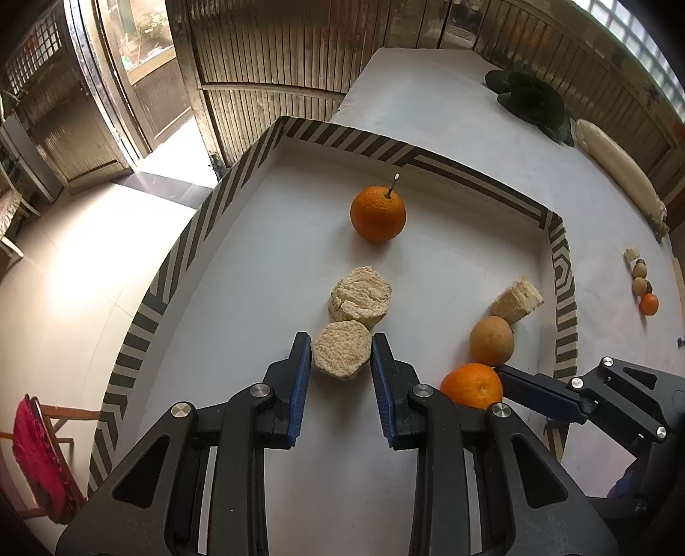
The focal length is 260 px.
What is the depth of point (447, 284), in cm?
14.9
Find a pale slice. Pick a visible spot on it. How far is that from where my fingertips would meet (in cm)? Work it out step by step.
Where the fingertips would meet: pixel (338, 348), depth ≈ 13.1 cm
Pale slice: pixel (341, 348), depth ≈ 11.4 cm
Ahead = object depth - fingertip depth = 11.4 - 13.1 = -1.7 cm
Right of the fingertips ≈ 0.1 cm
Down from the fingertips ≈ -0.4 cm
Straight-line distance = √(ahead² + right² + down²) = √((-1.7)² + 0.1² + (-0.4)²) = 1.7 cm
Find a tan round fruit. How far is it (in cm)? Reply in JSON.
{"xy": [491, 340], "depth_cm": 11.4}
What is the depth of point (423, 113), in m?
0.234
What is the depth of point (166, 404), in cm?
10.9
